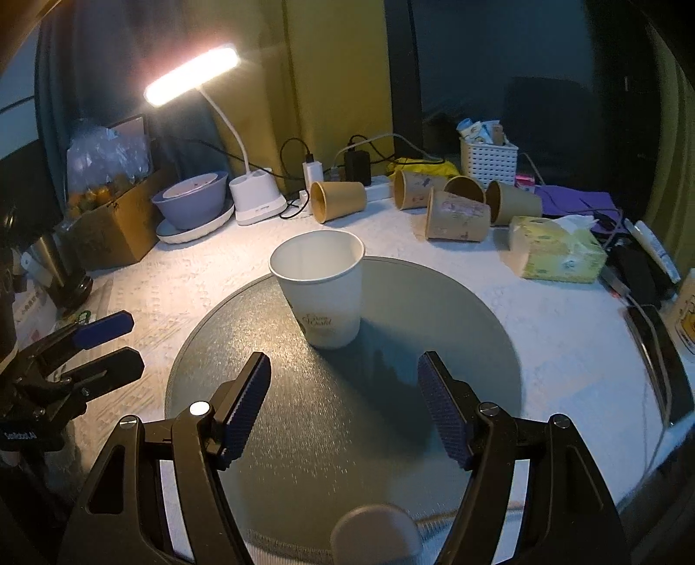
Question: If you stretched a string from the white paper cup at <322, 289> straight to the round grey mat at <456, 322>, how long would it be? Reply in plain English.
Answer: The 3D distance between the white paper cup at <322, 289> and the round grey mat at <456, 322> comes to 0.13m.

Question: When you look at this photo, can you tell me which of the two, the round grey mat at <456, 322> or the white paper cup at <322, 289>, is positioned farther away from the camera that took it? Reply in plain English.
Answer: When the round grey mat at <456, 322> and the white paper cup at <322, 289> are compared by camera distance, the farther is the round grey mat.

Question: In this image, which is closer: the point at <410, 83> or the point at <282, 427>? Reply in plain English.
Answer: Of the point at <282, 427> and the point at <410, 83>, the one nearer the lens is the point at <282, 427>.

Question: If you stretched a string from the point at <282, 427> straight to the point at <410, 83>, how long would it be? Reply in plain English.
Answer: Taking depth into account, the point at <282, 427> and the point at <410, 83> are 0.60m apart.

